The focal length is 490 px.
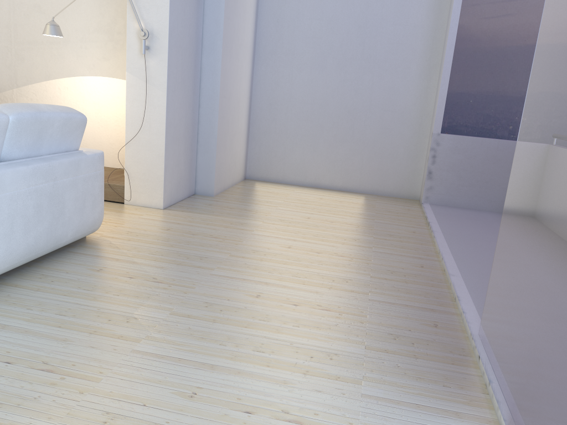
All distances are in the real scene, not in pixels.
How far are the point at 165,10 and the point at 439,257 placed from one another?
2.75 m

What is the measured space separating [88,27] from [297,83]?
2.20 m

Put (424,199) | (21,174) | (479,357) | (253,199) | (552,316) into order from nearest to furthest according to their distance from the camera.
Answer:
(552,316), (479,357), (21,174), (253,199), (424,199)

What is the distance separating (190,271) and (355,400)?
1.36 meters

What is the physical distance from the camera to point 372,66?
5.33 meters

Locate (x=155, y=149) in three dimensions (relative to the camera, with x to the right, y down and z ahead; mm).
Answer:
(-1040, -517, 4003)

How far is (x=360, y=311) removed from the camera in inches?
97.6

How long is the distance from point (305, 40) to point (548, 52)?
3.92m

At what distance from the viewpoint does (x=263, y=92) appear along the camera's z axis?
5627 mm

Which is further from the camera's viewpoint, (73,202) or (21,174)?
(73,202)

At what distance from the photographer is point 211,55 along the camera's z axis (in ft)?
14.7

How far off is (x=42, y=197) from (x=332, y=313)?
5.31ft

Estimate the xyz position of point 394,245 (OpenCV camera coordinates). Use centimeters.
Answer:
(83, 25, 368)

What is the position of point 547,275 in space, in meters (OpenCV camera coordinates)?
(0.82, 0.19, 1.51)

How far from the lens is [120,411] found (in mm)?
1566

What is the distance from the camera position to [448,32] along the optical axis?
4.82 m

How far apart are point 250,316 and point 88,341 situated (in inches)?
28.1

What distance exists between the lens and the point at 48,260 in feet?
9.07

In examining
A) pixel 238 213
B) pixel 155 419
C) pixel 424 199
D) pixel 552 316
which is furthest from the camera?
pixel 424 199

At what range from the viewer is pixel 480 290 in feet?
9.23

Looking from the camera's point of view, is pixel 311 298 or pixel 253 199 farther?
pixel 253 199

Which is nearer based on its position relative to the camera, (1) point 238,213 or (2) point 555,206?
(2) point 555,206

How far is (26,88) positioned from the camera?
4.89m
